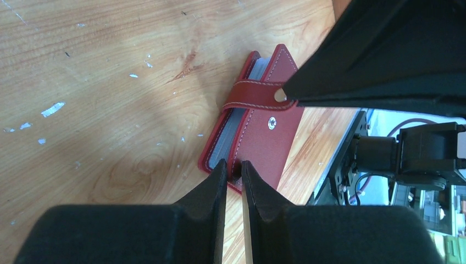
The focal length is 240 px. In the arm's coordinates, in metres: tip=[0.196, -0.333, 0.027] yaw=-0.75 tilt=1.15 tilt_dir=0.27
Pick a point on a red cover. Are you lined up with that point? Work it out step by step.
Red cover: at (261, 146)
Going straight down, the gripper lands at: (236, 163)
Error right in the image ≈ 0.022 m
Error up in the image ≈ 0.012 m
Image right, in the arm's axes = (cos(yaw), sin(yaw)) = (cos(-0.75), sin(-0.75)) = (0.732, -0.682)
Image up, in the arm's axes = (-sin(yaw), cos(yaw)) = (0.682, 0.732)
Move = error right × image right + error up × image up = 0.022 × (0.732, -0.682) + 0.012 × (0.682, 0.732) = (0.024, -0.006) m
Goal = tip + move = (0.196, -0.333) + (0.024, -0.006) = (0.220, -0.339) m
Length of the move = √(0.024² + (-0.006)²) = 0.025 m
Lined up (within 0.02 m)? 0.025 ≥ 0.02, so no
